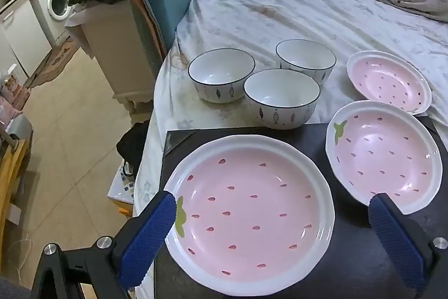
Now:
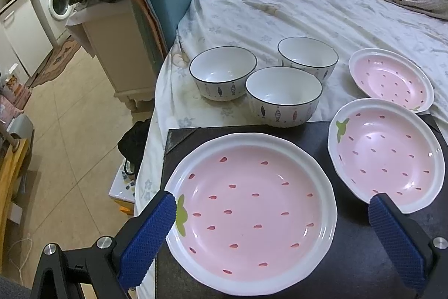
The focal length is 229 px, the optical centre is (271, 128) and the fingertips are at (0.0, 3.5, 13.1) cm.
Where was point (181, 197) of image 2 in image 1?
[180, 198]
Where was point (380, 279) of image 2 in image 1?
[377, 280]
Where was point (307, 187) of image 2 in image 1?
[305, 189]
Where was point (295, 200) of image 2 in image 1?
[293, 201]
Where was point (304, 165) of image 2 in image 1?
[302, 167]
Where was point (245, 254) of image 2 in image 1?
[244, 255]
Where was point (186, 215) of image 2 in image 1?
[185, 216]
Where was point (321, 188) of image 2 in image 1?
[319, 190]
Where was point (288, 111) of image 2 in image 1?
[286, 113]
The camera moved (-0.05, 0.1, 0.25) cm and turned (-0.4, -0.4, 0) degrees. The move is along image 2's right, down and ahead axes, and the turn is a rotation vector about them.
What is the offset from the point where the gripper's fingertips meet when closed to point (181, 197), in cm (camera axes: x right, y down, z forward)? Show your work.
In image 1: (180, 198)
Lens distortion: too large to triangulate
Depth by eye ≈ 24.8 cm
Right of the camera ≈ -10.8 cm
Down from the camera ≈ 8.1 cm
Offset = (right, down, depth) - fingertips = (-10.8, 8.1, 24.8) - (0.0, 3.5, 13.1) = (-10.8, 4.6, 11.7) cm
Would closing now pinch that exact spot? no
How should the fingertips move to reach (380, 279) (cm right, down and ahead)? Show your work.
In image 1: (377, 280)
Lens distortion: too large to triangulate
Depth by eye ≈ 21.0 cm
Right of the camera ≈ 13.2 cm
Down from the camera ≈ 18.4 cm
Offset = (right, down, depth) - fingertips = (13.2, 18.4, 21.0) - (0.0, 3.5, 13.1) = (13.2, 14.9, 7.9) cm
Would closing now pinch that exact spot? no
